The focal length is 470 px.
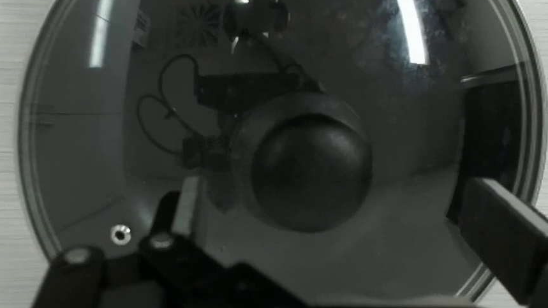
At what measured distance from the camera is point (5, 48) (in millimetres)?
305

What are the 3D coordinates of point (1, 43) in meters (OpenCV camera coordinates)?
(-0.184, -0.075, 0.304)

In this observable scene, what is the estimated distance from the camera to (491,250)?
148mm

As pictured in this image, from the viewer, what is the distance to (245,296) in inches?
3.56

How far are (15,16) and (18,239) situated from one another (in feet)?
0.523

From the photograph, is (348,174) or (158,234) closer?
(158,234)

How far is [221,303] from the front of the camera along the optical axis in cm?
8.9

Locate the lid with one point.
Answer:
[410, 121]

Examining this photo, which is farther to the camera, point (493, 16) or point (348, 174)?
point (493, 16)

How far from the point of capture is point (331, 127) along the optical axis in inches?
7.01

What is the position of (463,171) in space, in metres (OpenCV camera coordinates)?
(0.097, 0.009, 0.247)

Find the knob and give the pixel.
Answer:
(311, 172)

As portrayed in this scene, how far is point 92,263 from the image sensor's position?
10.3 cm

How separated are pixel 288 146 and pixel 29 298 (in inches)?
10.89

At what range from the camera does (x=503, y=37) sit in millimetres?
219

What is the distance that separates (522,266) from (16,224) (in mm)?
324

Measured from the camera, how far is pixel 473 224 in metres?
0.159

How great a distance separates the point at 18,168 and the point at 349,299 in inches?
7.23
